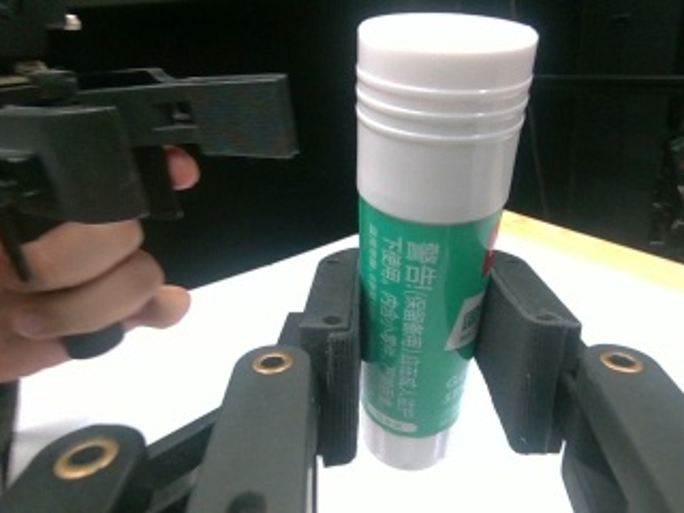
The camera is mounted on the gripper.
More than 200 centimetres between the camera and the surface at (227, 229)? no
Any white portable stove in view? no
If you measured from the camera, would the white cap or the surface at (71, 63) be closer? white cap
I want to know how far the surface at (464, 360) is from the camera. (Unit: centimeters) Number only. 8.9
